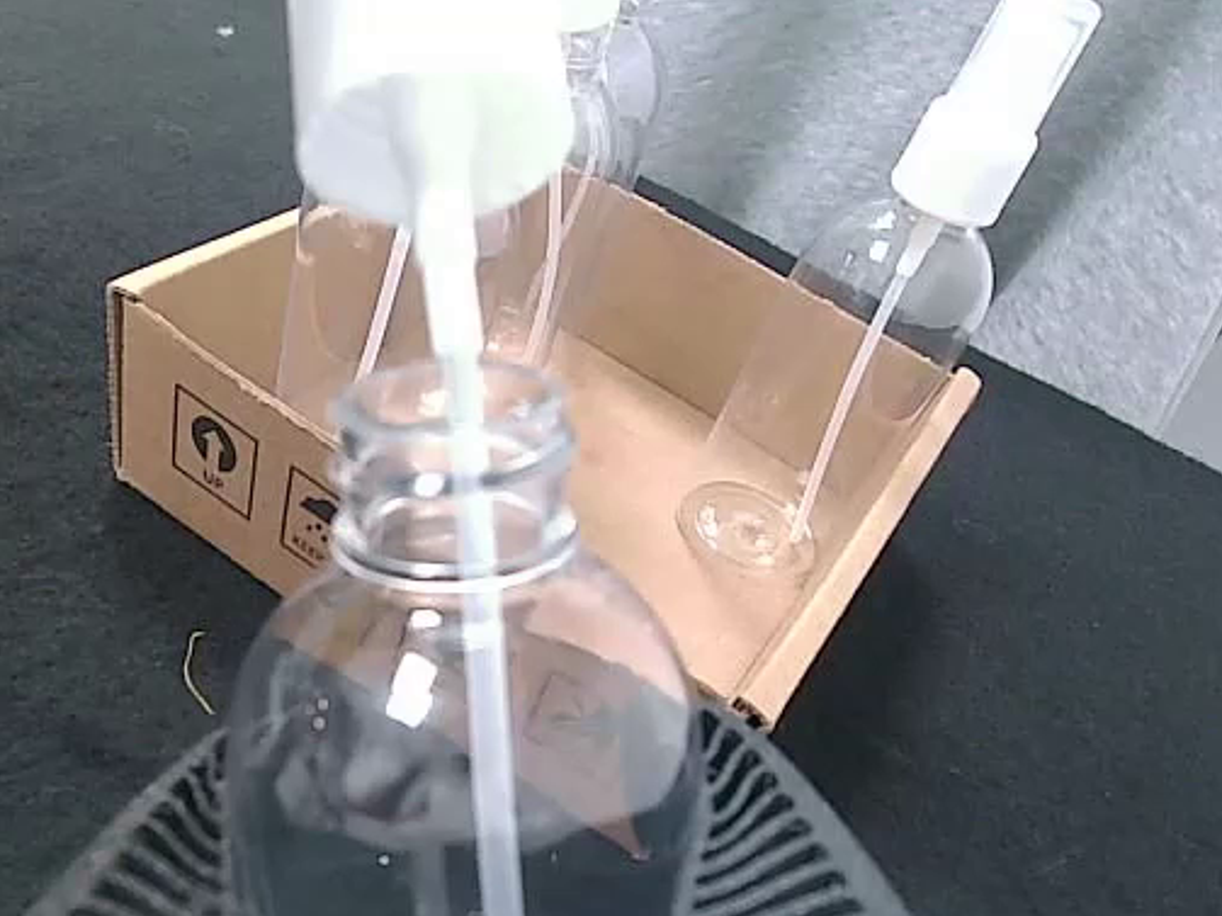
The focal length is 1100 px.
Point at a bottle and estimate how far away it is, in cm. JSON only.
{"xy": [883, 304], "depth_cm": 22.4}
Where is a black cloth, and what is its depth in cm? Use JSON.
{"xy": [1033, 713], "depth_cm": 27.2}
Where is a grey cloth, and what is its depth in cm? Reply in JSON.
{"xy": [1138, 224], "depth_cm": 40.3}
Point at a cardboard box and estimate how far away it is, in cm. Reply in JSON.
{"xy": [652, 358], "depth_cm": 31.8}
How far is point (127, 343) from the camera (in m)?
0.221
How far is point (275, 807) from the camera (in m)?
0.096
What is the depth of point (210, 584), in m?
0.237
